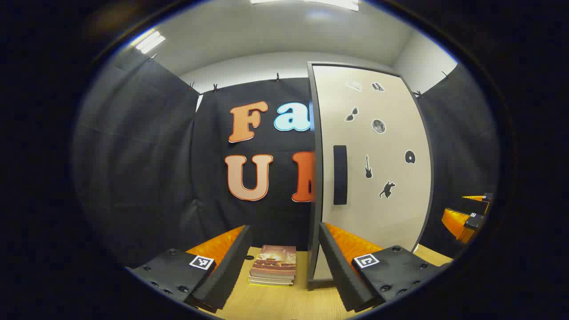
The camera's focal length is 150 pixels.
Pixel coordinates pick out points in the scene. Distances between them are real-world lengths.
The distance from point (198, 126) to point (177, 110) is 22.6 cm.
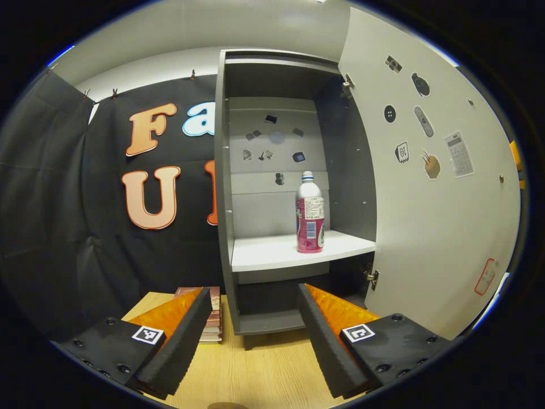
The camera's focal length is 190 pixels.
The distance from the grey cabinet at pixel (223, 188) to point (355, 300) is 49.0 cm.
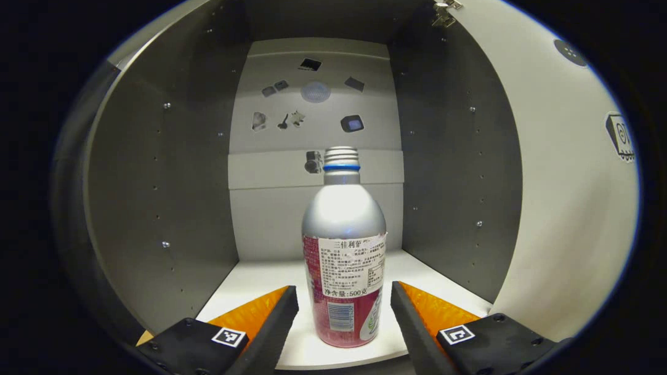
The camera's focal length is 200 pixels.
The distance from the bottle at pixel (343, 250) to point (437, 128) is 27.1 cm.
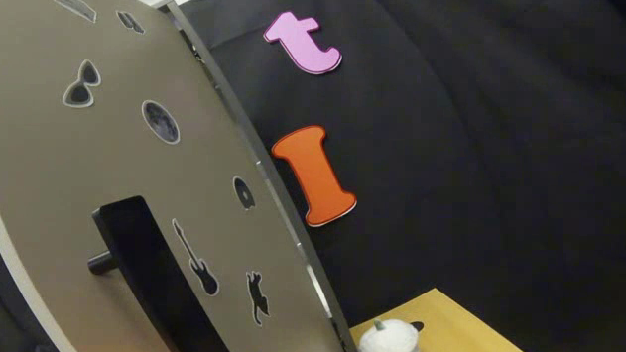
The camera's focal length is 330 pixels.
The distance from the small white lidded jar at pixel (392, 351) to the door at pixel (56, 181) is 59.0 cm.
